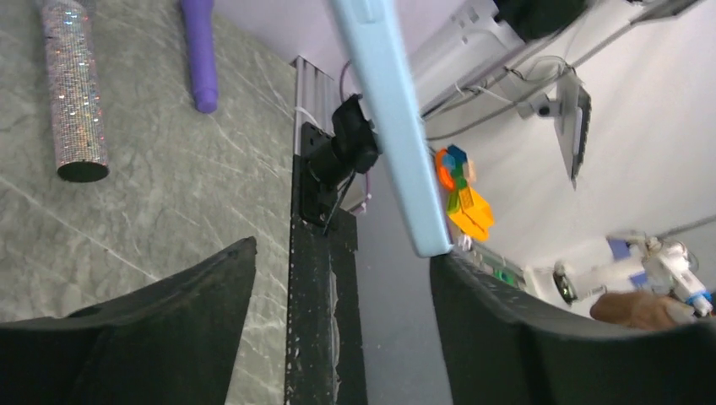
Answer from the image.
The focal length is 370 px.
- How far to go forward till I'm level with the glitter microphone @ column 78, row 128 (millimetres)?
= 169
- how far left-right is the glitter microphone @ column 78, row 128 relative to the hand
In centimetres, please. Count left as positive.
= 24.1
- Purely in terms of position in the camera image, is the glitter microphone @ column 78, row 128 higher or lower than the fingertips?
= higher
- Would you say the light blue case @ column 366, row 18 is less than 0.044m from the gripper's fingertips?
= no
